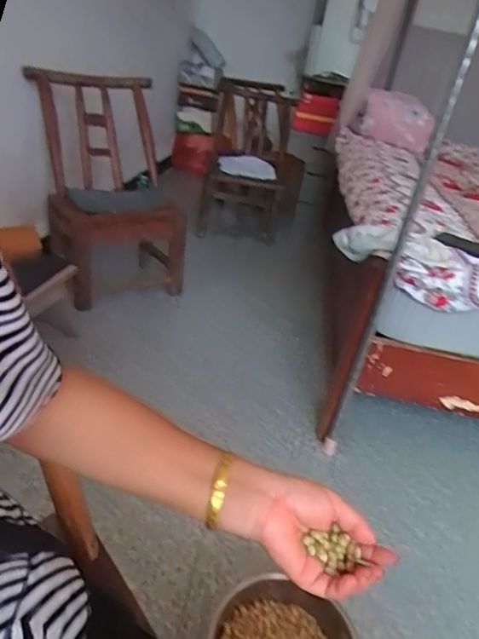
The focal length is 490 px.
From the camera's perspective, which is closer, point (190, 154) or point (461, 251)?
point (461, 251)

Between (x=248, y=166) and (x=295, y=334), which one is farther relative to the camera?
(x=248, y=166)

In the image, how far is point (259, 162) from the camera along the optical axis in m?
1.968

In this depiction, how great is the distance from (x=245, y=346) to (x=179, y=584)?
29.68 inches

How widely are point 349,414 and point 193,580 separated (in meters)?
0.567

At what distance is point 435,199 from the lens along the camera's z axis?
4.104ft

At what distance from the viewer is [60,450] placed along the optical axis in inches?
15.66

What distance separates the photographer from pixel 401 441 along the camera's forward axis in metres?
1.175

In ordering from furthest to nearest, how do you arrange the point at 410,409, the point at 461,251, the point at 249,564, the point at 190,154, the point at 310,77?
the point at 190,154
the point at 310,77
the point at 410,409
the point at 461,251
the point at 249,564

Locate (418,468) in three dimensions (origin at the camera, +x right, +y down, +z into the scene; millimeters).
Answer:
(410, 340, 1112)

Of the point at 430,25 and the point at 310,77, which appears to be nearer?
the point at 430,25

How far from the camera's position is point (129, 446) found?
0.397 metres

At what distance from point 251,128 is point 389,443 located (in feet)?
5.068

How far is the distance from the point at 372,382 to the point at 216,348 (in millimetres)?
490

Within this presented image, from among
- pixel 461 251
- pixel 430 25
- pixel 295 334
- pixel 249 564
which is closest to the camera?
pixel 249 564

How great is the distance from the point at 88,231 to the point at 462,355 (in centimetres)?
99.0

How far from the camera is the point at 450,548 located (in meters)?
0.949

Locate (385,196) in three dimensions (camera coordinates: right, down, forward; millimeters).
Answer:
(350, -295, 1164)

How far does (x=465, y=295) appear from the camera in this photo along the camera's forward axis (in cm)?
93.5

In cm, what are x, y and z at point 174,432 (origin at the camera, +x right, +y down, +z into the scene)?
(-5.5, 9.5, 41.0)

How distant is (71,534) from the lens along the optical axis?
505 millimetres

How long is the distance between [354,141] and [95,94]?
92.1 cm

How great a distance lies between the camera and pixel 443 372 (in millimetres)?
1013
